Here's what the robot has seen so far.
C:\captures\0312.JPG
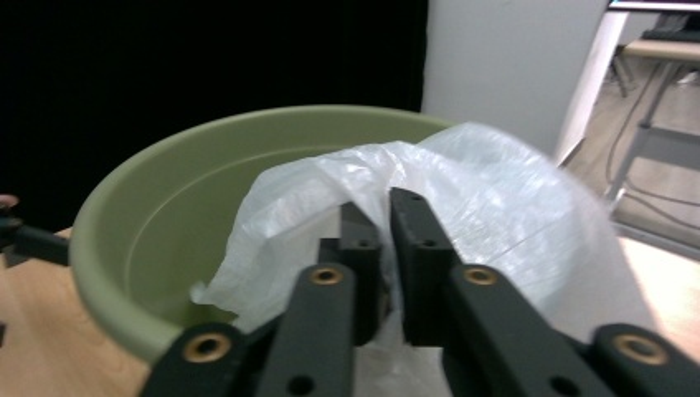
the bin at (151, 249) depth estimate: 0.20 m
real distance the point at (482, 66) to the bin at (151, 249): 1.80 m
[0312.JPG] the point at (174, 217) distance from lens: 0.22 m
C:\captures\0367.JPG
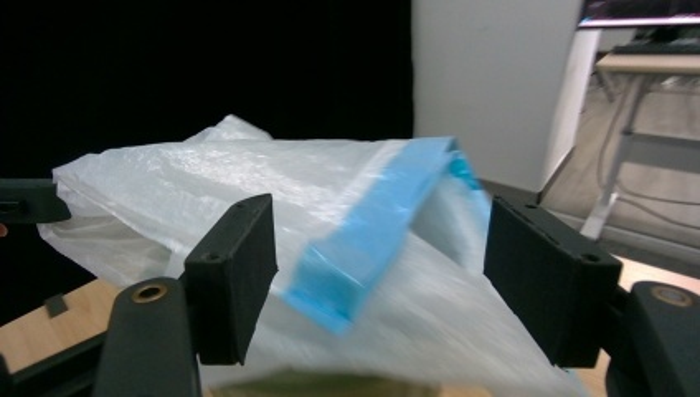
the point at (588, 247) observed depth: 0.07 m
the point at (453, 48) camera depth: 1.76 m
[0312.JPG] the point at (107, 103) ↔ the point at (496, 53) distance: 1.55 m
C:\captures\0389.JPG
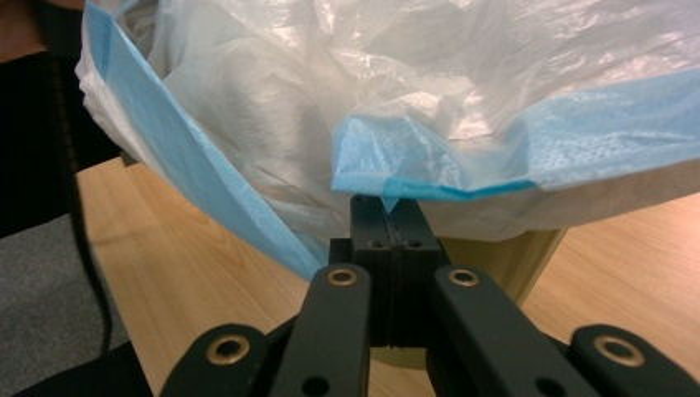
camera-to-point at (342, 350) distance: 0.05 m
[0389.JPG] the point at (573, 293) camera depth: 0.28 m
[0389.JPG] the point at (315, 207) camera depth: 0.13 m
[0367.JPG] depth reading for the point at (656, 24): 1.36 m
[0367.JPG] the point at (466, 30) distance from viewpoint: 1.68 m
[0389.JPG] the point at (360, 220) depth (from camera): 0.09 m
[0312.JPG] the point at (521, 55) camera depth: 1.58 m
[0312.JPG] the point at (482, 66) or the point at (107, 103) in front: the point at (107, 103)
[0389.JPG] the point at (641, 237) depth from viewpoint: 0.32 m
